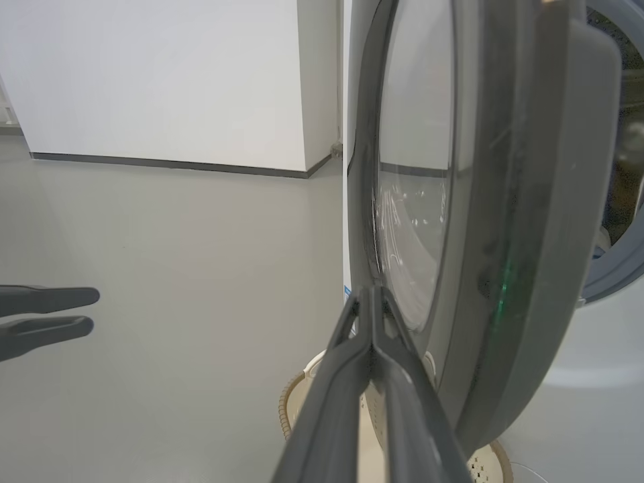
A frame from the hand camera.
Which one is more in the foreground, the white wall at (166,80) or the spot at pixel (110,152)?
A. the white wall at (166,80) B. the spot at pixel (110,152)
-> A
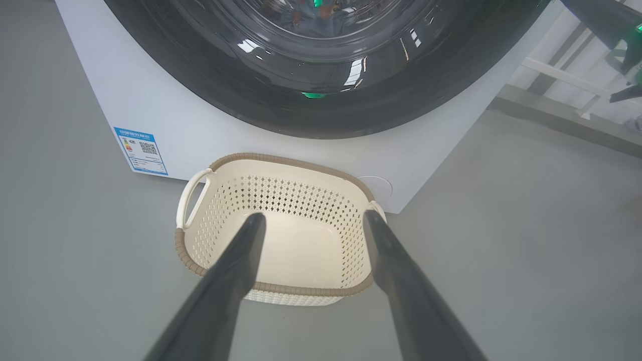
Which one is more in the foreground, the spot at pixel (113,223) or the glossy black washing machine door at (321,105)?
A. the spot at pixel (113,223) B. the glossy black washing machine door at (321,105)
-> B
